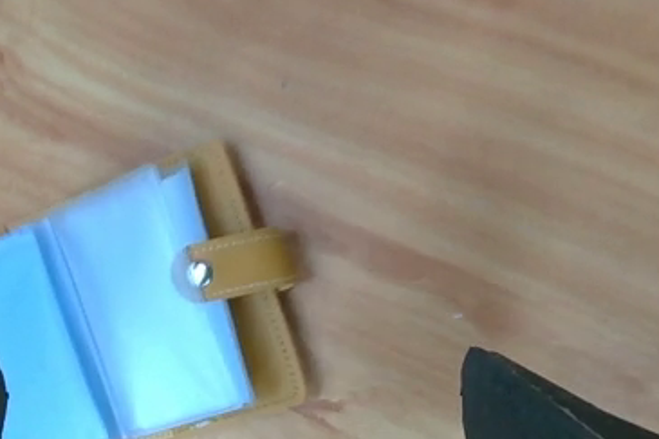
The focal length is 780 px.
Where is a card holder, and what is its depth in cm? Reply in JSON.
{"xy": [118, 297], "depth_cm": 29.8}
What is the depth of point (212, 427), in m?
0.307
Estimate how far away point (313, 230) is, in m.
0.292
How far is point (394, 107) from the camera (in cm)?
28.2
